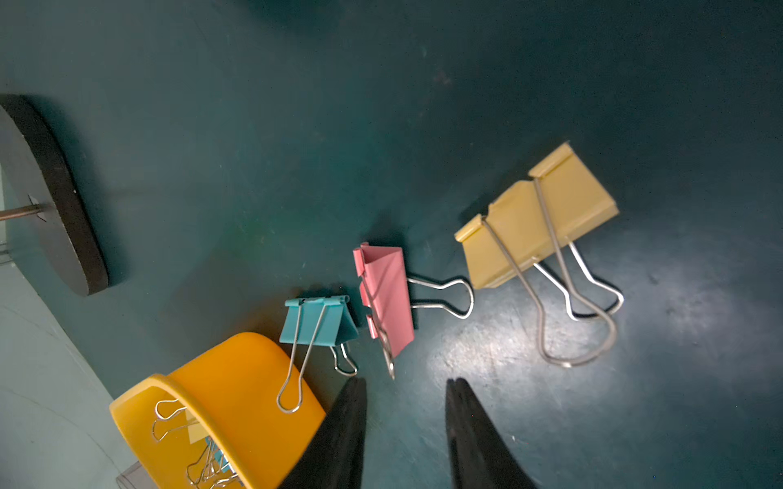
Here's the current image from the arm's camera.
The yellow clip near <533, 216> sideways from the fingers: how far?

right by 0.05 metres

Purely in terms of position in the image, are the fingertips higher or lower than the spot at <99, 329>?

lower

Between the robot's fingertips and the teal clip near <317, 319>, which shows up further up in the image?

the teal clip near <317, 319>

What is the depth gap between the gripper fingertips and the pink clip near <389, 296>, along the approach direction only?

about 0.05 metres

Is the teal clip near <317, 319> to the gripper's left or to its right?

left

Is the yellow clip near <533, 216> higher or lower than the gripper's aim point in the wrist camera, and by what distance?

up by 0.05 metres

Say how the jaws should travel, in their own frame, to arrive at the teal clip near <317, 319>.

left by 0.05 metres / down by 0.03 metres / forward by 0.07 metres

